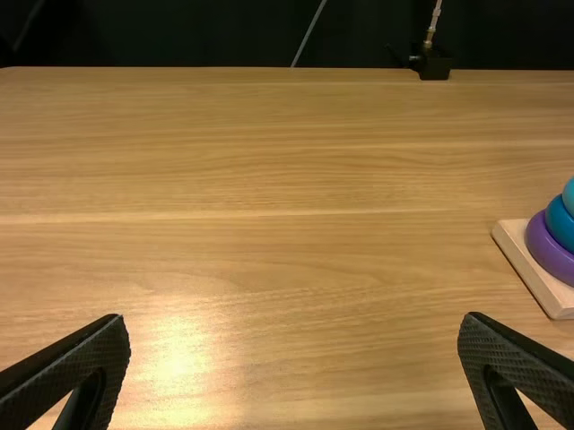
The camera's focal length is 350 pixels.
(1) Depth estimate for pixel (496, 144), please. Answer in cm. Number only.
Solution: 41.3
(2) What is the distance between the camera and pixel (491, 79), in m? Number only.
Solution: 0.565
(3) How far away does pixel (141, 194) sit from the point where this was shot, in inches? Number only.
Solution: 12.8
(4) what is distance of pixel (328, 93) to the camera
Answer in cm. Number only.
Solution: 50.2
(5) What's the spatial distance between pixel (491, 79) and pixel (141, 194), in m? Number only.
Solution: 0.561
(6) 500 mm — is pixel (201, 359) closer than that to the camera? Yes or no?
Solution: yes
